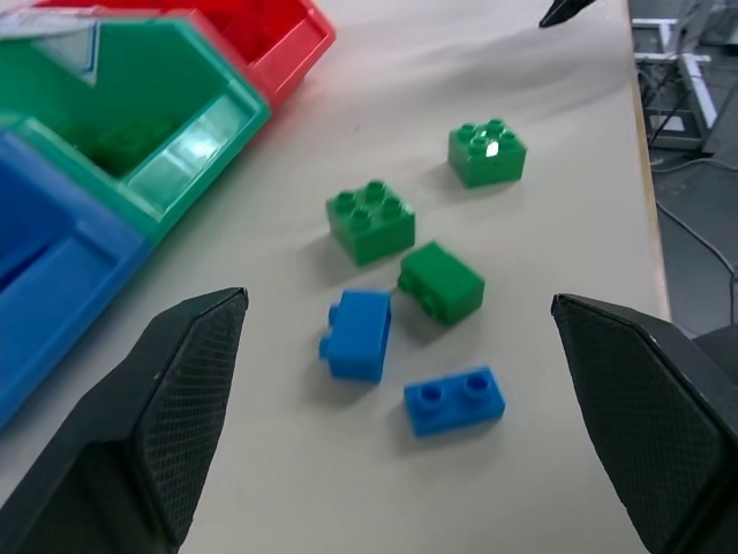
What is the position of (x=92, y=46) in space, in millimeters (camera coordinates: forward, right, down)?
(275, -169, -142)

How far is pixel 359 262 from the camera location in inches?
8.41

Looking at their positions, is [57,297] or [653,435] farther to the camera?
[57,297]

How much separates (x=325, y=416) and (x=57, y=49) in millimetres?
284

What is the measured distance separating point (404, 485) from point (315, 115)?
257 millimetres

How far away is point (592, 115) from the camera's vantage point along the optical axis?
0.280 m

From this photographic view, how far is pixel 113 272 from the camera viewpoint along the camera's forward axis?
0.603 ft

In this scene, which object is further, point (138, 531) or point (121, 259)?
point (121, 259)

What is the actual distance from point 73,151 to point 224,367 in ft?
0.518

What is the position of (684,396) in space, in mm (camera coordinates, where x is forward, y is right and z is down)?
(63, 44, 16)

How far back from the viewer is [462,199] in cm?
24.1

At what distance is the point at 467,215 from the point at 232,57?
171 millimetres

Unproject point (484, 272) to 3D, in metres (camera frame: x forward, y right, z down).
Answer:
(0.205, 0.052, -0.003)

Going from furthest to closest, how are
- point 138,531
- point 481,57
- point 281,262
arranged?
point 481,57 > point 281,262 > point 138,531

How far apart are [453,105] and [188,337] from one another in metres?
0.279

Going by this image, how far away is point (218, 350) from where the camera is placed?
0.084 metres

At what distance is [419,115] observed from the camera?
301 millimetres

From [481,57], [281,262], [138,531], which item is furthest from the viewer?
[481,57]

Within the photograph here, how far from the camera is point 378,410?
6.46 inches

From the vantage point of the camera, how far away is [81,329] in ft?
0.563

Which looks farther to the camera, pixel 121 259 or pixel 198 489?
pixel 121 259

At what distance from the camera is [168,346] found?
0.225 feet

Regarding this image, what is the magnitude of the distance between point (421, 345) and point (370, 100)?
0.690 ft
